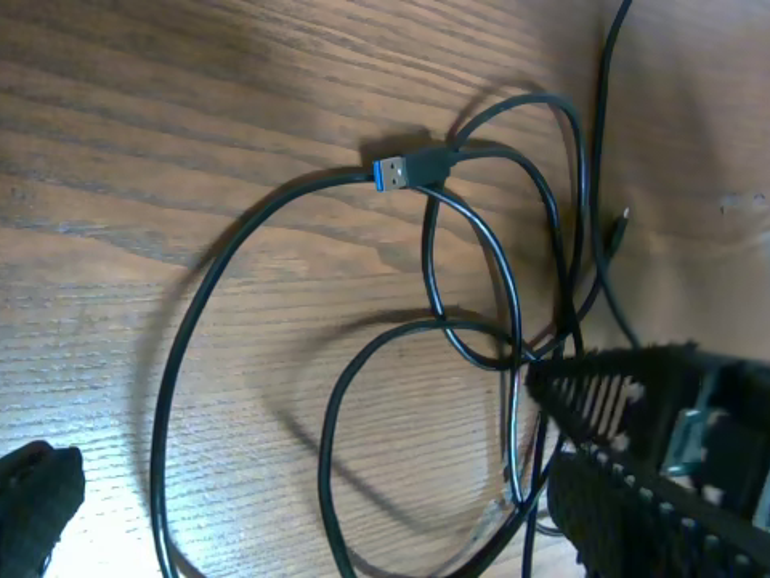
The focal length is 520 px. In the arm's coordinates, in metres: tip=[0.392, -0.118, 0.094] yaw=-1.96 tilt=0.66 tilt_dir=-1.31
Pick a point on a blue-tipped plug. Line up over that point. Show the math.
Blue-tipped plug: pixel (400, 169)
Spot straight below the gripper: (163, 367)
Gap right in the image ≈ 0.096 m
Gap up in the image ≈ 0.074 m
Image right, in the arm's axes = (cos(yaw), sin(yaw)) = (cos(-1.96), sin(-1.96)) = (-0.379, -0.925)
Image up, in the arm's axes = (-sin(yaw), cos(yaw)) = (0.925, -0.379)
Move = gap right × image right + gap up × image up = 0.096 × (-0.379, -0.925) + 0.074 × (0.925, -0.379) = (0.032, -0.117) m
Target = tip + move = (0.392, -0.118) + (0.032, -0.117) = (0.424, -0.235) m
Distance to move = √(0.032² + (-0.117)²) = 0.121 m
Already lined up (within 0.02 m)? 0.121 ≥ 0.02, so no
